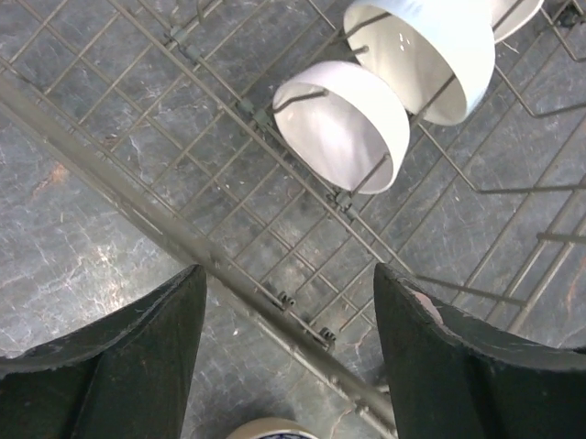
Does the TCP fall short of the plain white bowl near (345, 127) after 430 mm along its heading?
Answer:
nope
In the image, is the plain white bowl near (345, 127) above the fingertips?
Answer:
yep
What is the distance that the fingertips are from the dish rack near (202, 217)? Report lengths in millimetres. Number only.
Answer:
216
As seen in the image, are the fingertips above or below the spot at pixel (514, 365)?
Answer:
above
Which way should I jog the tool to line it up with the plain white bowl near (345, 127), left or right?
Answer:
right
